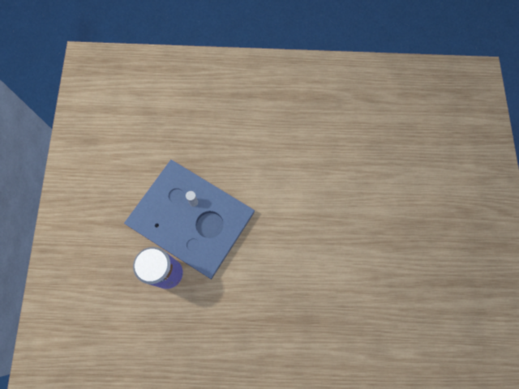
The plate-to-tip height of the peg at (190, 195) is 4 centimetres.
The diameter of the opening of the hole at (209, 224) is 5 centimetres.
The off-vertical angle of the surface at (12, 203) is 0°.
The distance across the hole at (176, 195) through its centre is 3 centimetres.
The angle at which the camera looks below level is 74°.
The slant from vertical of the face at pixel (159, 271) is 89°.
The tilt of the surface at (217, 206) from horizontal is 0°.
